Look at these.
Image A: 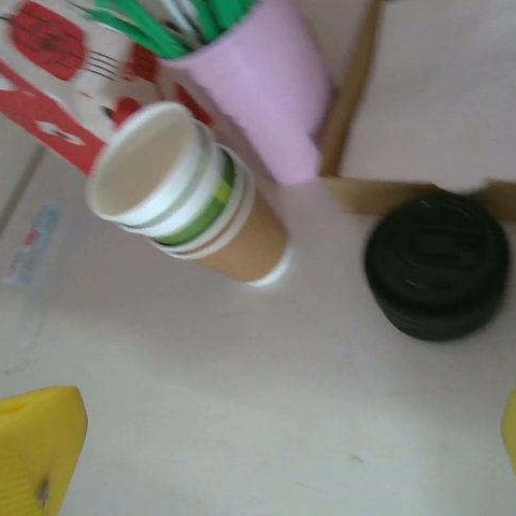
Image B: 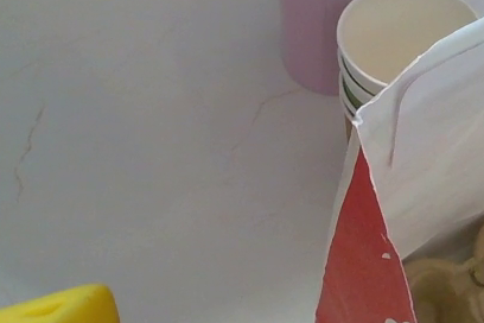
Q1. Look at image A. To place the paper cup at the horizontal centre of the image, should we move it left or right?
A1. Right

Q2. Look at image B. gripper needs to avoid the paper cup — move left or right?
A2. Left

